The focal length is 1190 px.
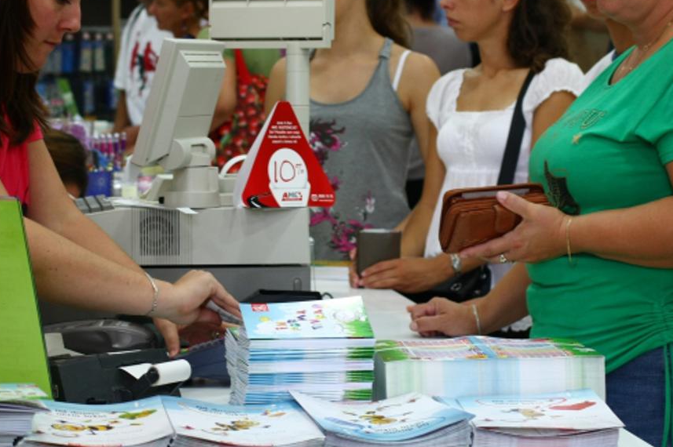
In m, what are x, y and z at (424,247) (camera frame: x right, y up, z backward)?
(0.24, -0.06, -3.21)

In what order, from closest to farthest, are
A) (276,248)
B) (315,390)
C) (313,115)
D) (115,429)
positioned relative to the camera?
(115,429), (315,390), (276,248), (313,115)

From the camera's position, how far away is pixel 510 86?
3.02 meters

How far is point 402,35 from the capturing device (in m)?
3.82

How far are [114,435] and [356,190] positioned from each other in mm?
2061

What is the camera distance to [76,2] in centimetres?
209

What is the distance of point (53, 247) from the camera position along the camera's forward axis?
1910mm

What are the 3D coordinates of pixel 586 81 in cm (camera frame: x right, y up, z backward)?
(61, 35, -294)

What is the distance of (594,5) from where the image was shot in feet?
8.44

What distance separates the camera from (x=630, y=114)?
1.91 metres

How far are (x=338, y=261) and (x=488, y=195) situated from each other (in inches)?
52.7

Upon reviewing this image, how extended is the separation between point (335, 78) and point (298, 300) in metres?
1.45

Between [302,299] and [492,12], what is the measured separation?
1236 mm

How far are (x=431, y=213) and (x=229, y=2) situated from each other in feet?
2.91

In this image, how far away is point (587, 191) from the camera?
6.48 feet

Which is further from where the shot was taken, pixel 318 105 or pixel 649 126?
pixel 318 105

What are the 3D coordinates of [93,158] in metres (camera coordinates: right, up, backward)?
(-0.85, 0.23, -4.14)

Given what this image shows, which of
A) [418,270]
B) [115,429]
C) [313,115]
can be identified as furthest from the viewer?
[313,115]

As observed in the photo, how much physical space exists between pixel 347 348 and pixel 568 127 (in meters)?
0.63

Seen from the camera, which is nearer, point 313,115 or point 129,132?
point 313,115

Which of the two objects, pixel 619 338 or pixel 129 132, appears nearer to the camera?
pixel 619 338

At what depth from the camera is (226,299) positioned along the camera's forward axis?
211cm

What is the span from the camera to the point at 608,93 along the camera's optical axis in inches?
79.4
